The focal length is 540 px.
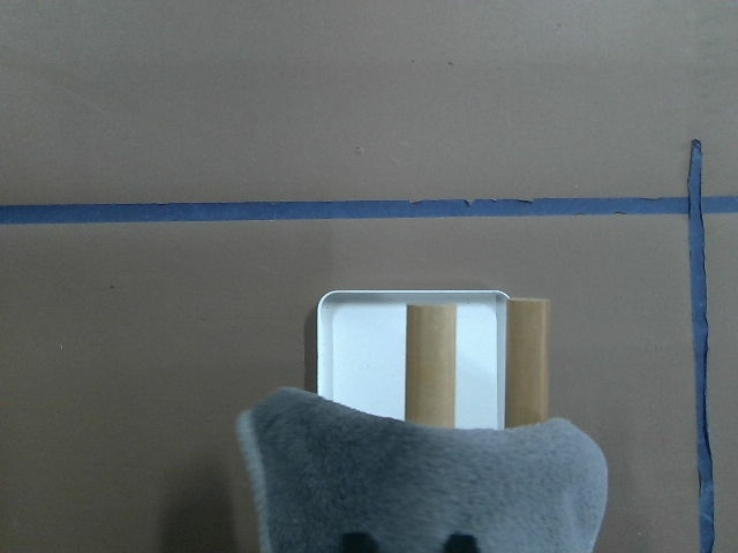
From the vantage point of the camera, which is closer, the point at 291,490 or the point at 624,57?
the point at 291,490

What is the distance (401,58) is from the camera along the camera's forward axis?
30.0 centimetres

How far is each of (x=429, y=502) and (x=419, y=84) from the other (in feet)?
0.735

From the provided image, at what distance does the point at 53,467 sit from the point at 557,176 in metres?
0.315

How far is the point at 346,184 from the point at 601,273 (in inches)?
6.04

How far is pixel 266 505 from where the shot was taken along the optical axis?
179 millimetres

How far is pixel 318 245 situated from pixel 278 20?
0.126 metres

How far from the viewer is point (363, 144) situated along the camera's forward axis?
0.974 ft

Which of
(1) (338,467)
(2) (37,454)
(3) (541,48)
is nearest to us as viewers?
(1) (338,467)

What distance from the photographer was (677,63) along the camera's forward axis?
1.024 feet

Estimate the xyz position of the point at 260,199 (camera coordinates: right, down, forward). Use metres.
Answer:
(-0.060, -0.043, 0.292)

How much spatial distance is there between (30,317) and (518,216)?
0.269 m

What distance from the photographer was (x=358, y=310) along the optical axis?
293mm

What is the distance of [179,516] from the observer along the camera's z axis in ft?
0.932

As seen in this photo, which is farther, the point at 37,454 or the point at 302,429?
the point at 37,454

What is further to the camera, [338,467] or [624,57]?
[624,57]

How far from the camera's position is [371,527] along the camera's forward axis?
0.540 ft

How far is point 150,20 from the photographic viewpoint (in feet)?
0.948

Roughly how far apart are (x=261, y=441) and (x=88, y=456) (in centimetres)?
15.8

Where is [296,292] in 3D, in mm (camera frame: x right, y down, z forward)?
(-40, 7, 292)

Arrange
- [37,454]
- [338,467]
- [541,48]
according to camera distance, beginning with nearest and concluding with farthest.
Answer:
[338,467] → [37,454] → [541,48]

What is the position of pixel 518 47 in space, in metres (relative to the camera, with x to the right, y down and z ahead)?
(0.085, -0.132, 0.305)

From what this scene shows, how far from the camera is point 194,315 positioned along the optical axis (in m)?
0.287
